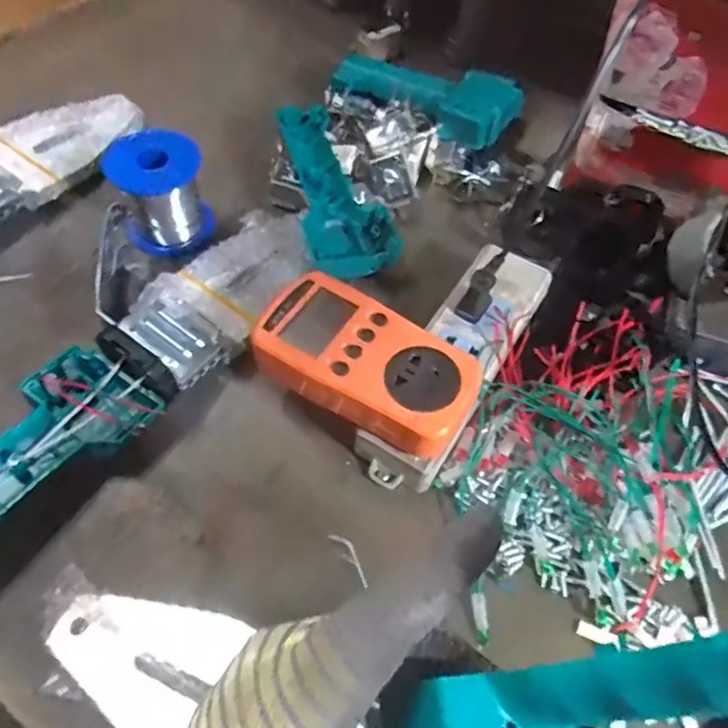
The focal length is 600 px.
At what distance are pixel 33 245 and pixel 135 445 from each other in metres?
0.20

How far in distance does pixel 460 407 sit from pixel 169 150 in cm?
26.8

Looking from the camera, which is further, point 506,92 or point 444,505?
point 506,92

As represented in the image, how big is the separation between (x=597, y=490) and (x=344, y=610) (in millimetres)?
225

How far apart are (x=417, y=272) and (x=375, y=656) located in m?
0.33

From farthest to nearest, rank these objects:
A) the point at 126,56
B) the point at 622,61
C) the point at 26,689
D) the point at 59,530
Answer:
the point at 126,56
the point at 622,61
the point at 59,530
the point at 26,689

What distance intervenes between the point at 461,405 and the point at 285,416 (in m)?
0.12

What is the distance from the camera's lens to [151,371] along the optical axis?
346 mm

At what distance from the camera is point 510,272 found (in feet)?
1.35

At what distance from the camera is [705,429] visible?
0.39 metres

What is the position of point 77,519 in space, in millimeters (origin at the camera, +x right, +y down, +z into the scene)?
(-163, 89, 341)

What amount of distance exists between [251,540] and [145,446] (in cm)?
8.6

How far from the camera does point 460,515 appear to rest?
0.35 m

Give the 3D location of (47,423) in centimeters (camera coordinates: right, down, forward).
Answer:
(-18.2, 3.4, 34.4)

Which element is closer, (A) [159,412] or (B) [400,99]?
(A) [159,412]

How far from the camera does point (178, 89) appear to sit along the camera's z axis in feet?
1.77

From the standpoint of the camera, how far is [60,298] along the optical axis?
1.395 feet

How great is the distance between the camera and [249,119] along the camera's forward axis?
525 mm

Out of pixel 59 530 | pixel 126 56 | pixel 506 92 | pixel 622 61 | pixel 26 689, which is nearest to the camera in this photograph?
pixel 26 689

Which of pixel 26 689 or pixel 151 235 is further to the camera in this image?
pixel 151 235

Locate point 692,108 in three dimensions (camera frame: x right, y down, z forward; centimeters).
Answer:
(22.7, -17.7, 41.5)

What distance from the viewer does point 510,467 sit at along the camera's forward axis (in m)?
0.36

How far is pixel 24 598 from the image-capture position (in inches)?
12.53
